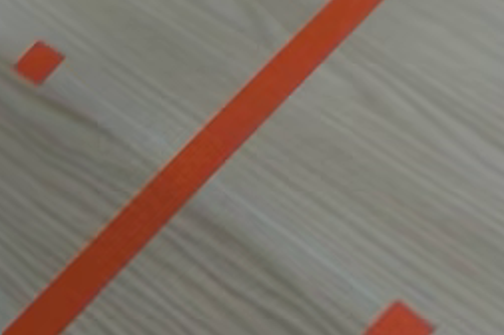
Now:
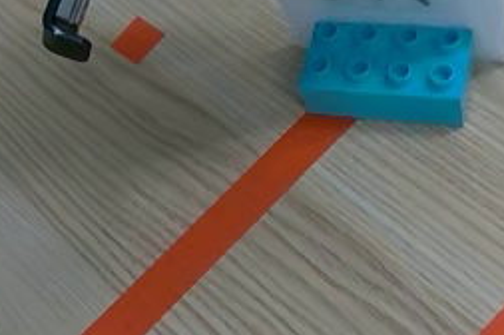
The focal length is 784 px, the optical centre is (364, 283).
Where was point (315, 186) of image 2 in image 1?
[212, 198]
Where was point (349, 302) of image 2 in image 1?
[245, 307]
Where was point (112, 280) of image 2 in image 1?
[17, 295]
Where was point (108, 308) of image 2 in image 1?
[13, 322]
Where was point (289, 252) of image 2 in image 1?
[188, 262]
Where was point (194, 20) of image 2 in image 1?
[94, 44]
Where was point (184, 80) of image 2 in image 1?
[85, 101]
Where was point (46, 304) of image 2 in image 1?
out of view
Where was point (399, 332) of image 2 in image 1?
[293, 333]
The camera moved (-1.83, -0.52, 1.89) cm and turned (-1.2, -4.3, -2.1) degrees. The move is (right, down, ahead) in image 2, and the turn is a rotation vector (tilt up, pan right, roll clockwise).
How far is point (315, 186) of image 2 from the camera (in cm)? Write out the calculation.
Match in image 1: (212, 198)
Lens distortion: small
With the camera's turn undone = (212, 198) rotated by (1.2, 4.3, 2.1) degrees = (275, 178)
Disparity in x = 275 - 315 = -40 px
Pixels from centre = 275 - 364 = -89 px
Depth = (focal length * move right - pixels from centre * move ahead) / disparity = (784 * (-1.83) - (-89) * 1.89) / (-40) = (-1434.72 - (-168.21)) / (-40) = -1266.51 / (-40) = 31.7 cm
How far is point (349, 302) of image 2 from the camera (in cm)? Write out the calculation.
Match in image 1: (245, 307)
Lens distortion: small
With the camera's turn undone = (245, 307) rotated by (1.2, 4.3, 2.1) degrees = (304, 287)
Disparity in x = 304 - 349 = -45 px
Pixels from centre = 304 - 364 = -60 px
Depth = (focal length * move right - pixels from centre * move ahead) / disparity = (784 * (-1.83) - (-60) * 1.89) / (-45) = (-1434.72 - (-113.4)) / (-45) = -1321.32 / (-45) = 29.4 cm
